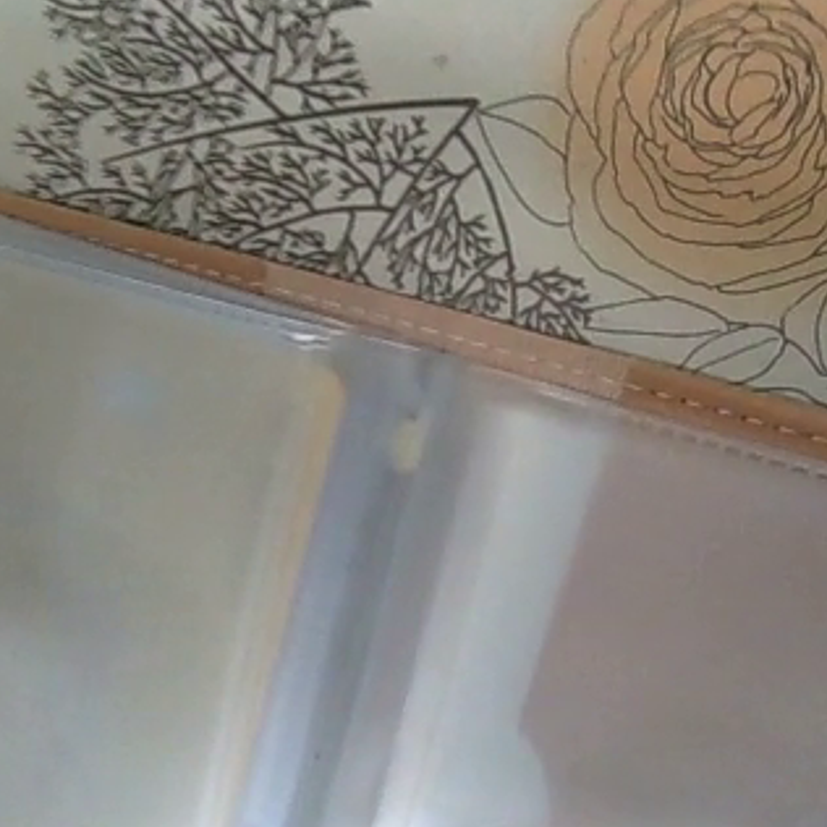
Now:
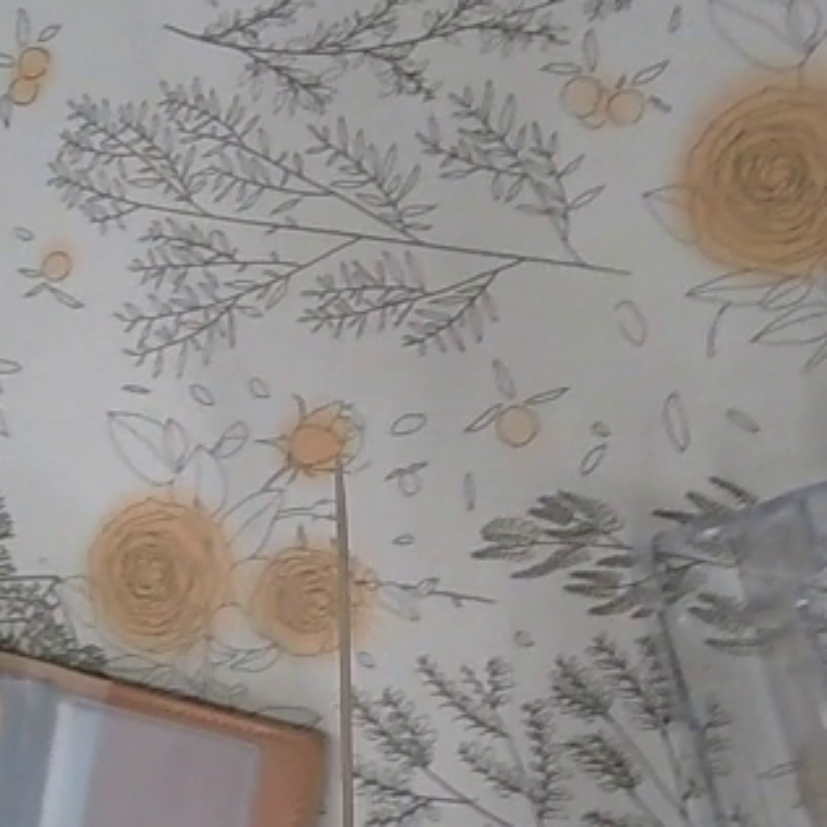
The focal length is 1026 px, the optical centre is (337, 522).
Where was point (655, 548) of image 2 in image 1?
out of view
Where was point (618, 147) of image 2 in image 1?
out of view
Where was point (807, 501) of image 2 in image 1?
out of view
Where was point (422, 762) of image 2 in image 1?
out of view
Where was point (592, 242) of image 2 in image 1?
out of view
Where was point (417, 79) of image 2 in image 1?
out of view
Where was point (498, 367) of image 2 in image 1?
out of view
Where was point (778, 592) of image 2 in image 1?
out of view
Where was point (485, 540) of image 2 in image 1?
out of view
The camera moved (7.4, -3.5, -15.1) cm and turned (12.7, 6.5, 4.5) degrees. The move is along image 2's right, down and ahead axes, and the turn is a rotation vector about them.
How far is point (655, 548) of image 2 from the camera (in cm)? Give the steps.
In image 1: out of view, so can't triangulate
Depth by eye ≈ 22.5 cm
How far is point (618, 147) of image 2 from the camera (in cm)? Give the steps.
In image 1: out of view, so can't triangulate
Depth by eye ≈ 23.2 cm
